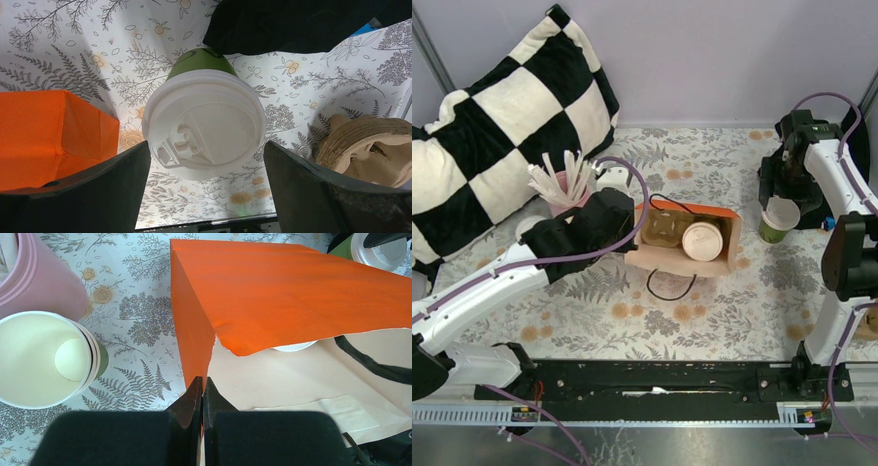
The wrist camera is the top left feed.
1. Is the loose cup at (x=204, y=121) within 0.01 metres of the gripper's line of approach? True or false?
false
